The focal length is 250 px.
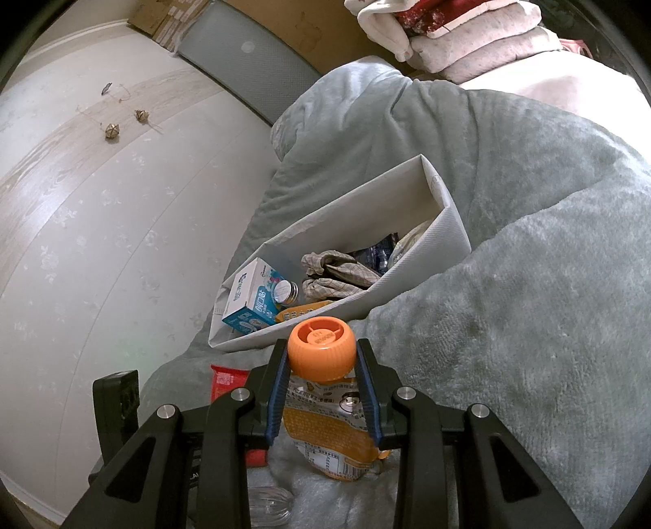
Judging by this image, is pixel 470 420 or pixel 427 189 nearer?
pixel 470 420

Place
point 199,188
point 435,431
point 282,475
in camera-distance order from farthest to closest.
point 199,188 > point 282,475 > point 435,431

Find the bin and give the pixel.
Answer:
(407,285)

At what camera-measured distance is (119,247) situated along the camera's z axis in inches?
19.68

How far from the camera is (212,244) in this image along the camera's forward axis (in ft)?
2.480

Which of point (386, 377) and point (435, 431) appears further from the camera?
point (386, 377)

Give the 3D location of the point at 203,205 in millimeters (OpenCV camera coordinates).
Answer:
(-415, -270, 768)

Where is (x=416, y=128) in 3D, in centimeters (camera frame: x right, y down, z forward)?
(15.3, -25.2, 32.8)

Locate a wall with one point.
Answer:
(101, 243)

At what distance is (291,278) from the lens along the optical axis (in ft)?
1.244

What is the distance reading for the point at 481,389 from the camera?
0.075 metres

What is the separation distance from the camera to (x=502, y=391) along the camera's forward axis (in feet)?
0.215

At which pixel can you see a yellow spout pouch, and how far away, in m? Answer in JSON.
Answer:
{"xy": [329, 431], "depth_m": 0.135}

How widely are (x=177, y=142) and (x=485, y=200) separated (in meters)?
0.998

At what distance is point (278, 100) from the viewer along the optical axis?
1104 millimetres

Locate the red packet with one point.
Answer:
[228,383]

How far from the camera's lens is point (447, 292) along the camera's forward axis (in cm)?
11.7

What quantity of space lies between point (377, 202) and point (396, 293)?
0.448 feet

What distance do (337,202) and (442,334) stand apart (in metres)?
0.225

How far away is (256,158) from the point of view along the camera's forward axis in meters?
1.078

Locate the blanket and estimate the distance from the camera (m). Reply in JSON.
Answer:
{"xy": [508, 325], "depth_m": 0.076}

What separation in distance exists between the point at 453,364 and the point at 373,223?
236 millimetres
